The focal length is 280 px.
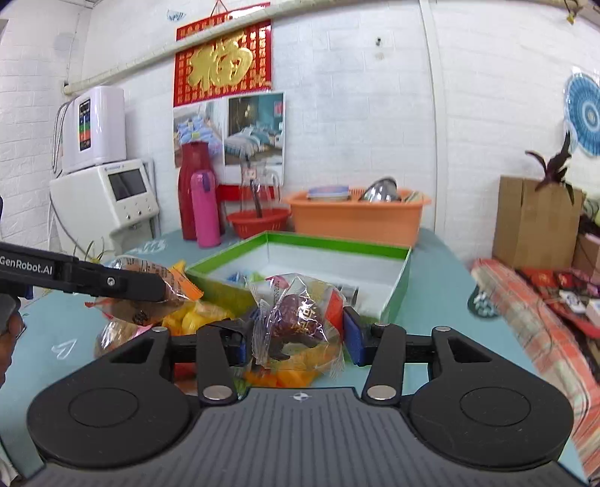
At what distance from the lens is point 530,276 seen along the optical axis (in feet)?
1.73

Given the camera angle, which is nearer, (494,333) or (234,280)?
(494,333)

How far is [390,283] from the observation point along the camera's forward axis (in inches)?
17.03

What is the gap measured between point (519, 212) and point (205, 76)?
1.00m

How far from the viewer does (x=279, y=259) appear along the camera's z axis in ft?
1.74

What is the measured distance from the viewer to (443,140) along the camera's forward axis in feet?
2.20

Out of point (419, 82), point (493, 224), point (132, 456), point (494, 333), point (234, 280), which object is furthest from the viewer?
point (493, 224)

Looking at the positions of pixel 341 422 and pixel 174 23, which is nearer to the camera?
pixel 341 422

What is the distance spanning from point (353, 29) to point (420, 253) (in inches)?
25.73

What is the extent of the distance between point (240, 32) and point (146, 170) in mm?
581

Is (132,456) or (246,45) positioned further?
(246,45)

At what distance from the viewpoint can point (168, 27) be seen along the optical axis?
0.70m

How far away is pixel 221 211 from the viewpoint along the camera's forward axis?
84.3 centimetres

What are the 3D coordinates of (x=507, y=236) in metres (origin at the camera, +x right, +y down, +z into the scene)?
(0.570, -0.024, 0.624)

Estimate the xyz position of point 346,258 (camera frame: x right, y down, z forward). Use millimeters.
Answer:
(73, 22, 461)

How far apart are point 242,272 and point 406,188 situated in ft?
1.71

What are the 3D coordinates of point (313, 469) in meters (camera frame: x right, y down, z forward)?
(0.002, 0.038, 0.036)

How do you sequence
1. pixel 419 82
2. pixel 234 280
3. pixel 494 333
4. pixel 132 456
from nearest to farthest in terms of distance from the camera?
pixel 132 456, pixel 494 333, pixel 234 280, pixel 419 82

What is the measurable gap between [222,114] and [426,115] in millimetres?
598

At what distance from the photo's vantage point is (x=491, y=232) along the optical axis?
28.07 inches

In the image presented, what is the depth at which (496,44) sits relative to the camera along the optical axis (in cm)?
52.5

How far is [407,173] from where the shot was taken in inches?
28.68

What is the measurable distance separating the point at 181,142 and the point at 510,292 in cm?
102.6
